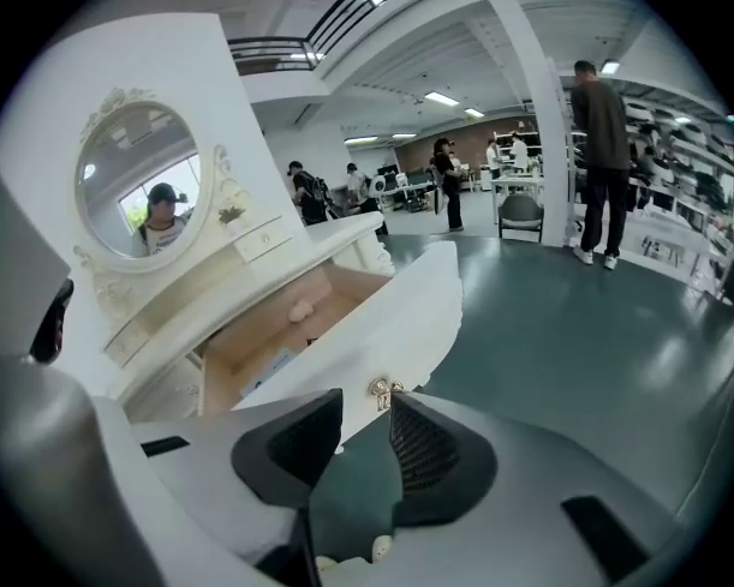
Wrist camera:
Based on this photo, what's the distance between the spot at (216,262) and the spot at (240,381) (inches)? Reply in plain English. The direct distance between the spot at (216,262) and the spot at (240,381) works out to 14.0 in.
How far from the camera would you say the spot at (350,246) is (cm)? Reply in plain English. In this image, the depth of the spot at (350,246) is roughly 36.6 cm.
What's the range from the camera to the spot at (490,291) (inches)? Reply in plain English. From the lens, the spot at (490,291) is about 41.5 in away.
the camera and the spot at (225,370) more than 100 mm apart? yep
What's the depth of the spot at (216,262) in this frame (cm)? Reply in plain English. The z-distance from the camera to the spot at (216,262) is 42.9 cm.
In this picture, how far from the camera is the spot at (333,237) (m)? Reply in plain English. The spot at (333,237) lies at roughly 0.317 m from the camera.
